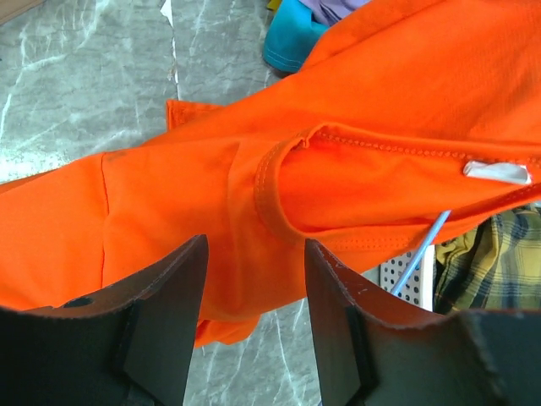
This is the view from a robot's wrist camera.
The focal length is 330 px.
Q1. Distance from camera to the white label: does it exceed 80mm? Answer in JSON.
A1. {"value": true}

